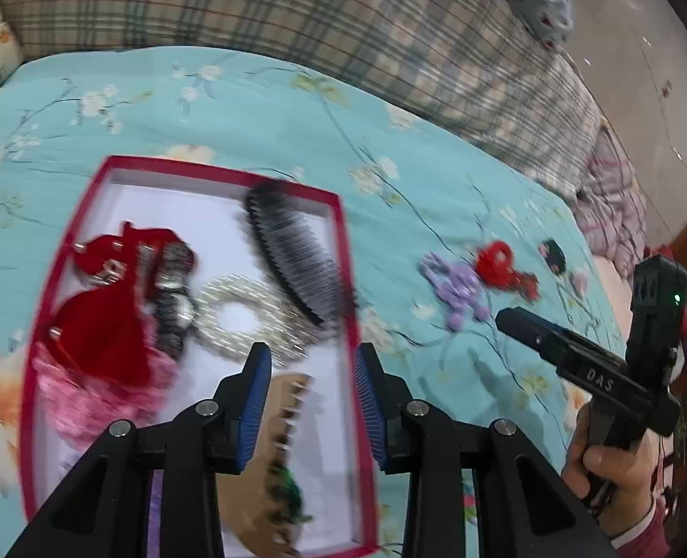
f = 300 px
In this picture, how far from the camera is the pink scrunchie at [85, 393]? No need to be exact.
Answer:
10 centimeters
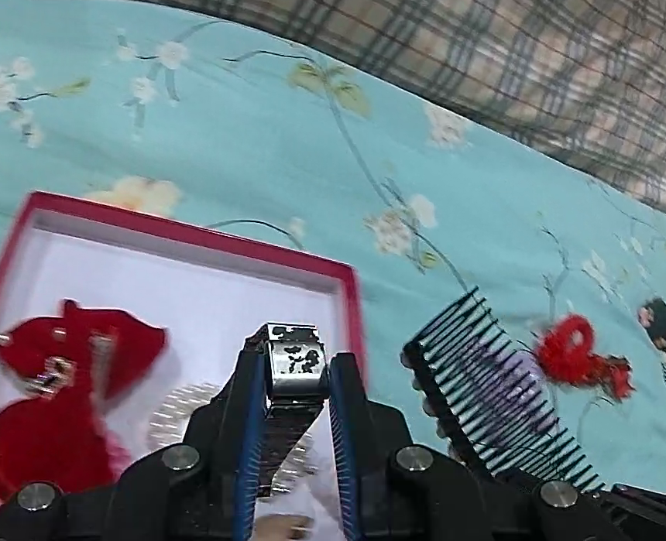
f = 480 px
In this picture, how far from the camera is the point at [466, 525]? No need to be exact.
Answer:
7 centimeters
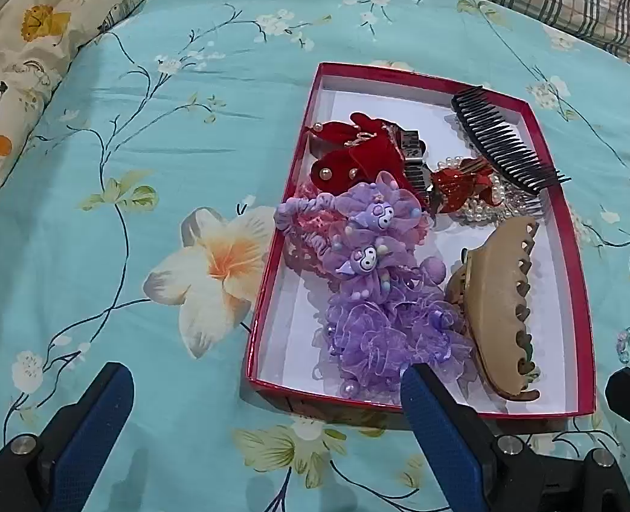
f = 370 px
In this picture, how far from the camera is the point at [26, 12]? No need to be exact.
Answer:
29 centimeters
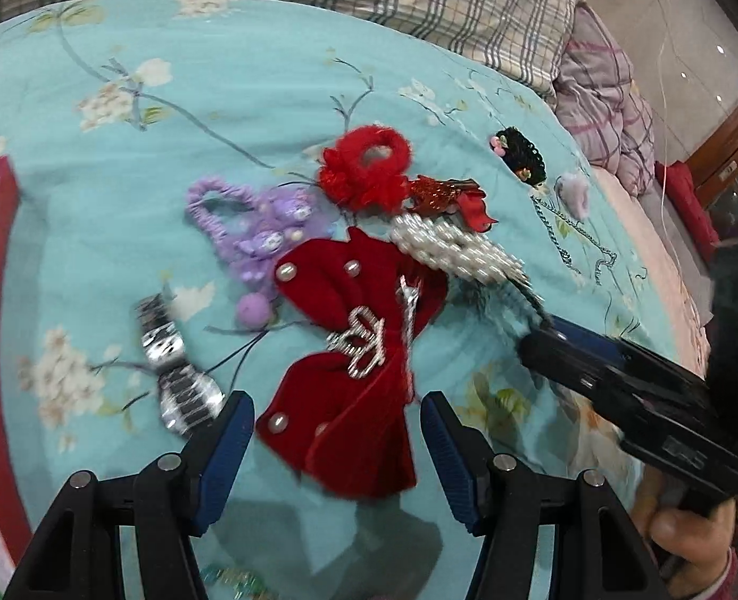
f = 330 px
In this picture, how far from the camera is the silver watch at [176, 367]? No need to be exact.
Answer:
13 centimeters
